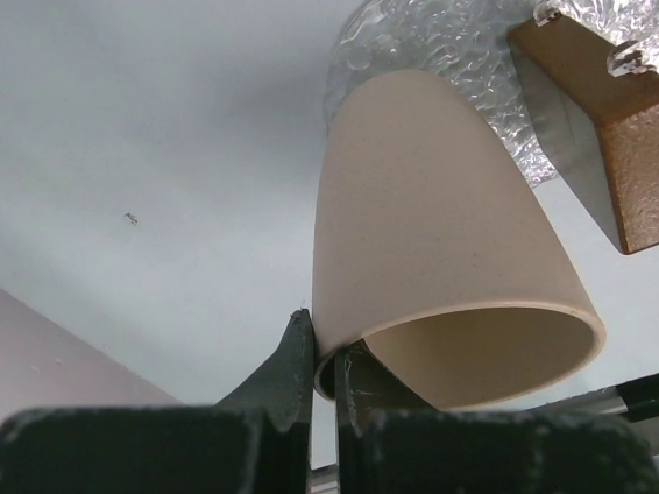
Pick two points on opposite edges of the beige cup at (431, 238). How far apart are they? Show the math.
Physical size ≈ 6.4 cm
Edges: (315, 244), (554, 233)
Size in the image = √((554 − 315)² + (244 − 233)²) = 239 px
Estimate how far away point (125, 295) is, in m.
0.271
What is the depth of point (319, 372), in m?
0.094
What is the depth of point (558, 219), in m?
0.246
